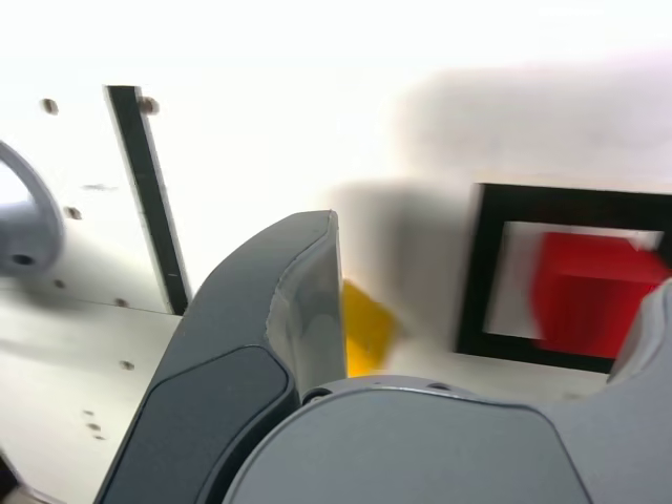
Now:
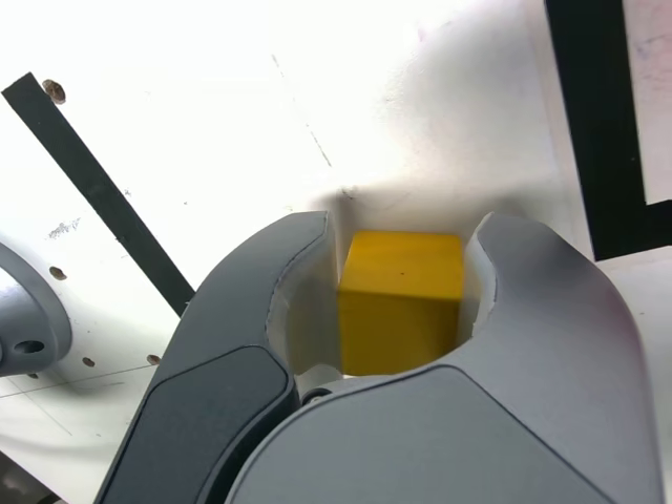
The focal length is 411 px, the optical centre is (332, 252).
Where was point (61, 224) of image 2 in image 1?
[100, 184]
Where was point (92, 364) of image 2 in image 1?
[62, 287]
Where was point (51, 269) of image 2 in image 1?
[71, 208]
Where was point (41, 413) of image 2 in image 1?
out of view
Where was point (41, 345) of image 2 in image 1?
[32, 261]
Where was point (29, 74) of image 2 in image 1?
[133, 87]
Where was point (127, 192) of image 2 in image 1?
[165, 188]
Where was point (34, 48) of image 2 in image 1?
[147, 77]
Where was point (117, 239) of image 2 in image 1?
[139, 213]
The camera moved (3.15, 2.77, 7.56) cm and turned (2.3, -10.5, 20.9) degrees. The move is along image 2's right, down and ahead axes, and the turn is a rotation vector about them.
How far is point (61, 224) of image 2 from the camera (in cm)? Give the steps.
In image 1: (100, 184)
Lens distortion: small
Without the rotation = (100, 184) rotated by (-2.3, 10.5, -20.9) degrees = (185, 272)
Shift in x = 185 - 61 = 124 px
Pixels from centre = 185 - 332 = -147 px
Depth = (focal length * move right - pixels from centre * move ahead) / shift = (411 * 3.15 - (-147) * 7.56) / 124 = (1294.65 - (-1111.32)) / 124 = 2405.97 / 124 = 19.4 cm
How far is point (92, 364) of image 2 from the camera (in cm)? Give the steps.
In image 1: (62, 287)
Lens distortion: small
Without the rotation = (62, 287) rotated by (-2.3, 10.5, -20.9) degrees = (186, 373)
Shift in x = 186 - 92 = 94 px
Pixels from centre = 186 - 332 = -146 px
Depth = (focal length * move right - pixels from centre * move ahead) / shift = (411 * 3.15 - (-146) * 7.56) / 94 = (1294.65 - (-1103.76)) / 94 = 2398.41 / 94 = 25.5 cm
